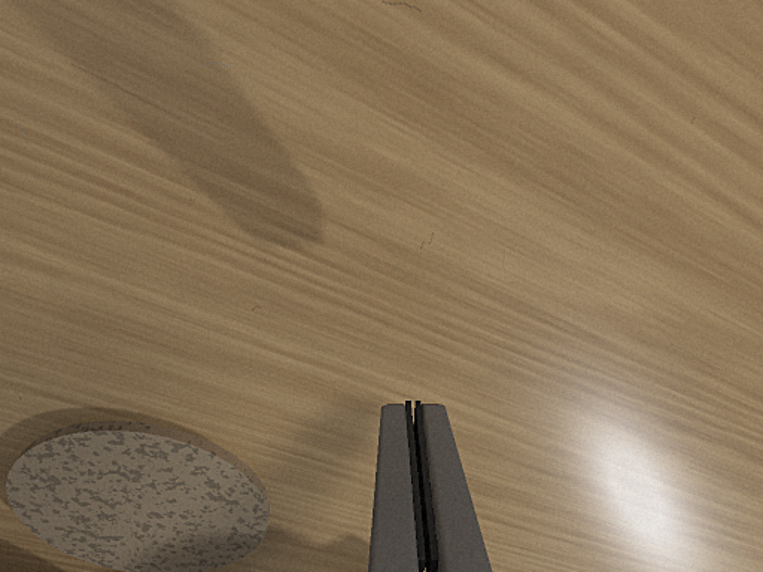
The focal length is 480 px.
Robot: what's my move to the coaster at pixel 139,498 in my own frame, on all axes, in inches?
Left 4 inches, down 2 inches and forward 1 inch
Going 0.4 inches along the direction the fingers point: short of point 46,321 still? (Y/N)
Y
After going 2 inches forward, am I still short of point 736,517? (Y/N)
N
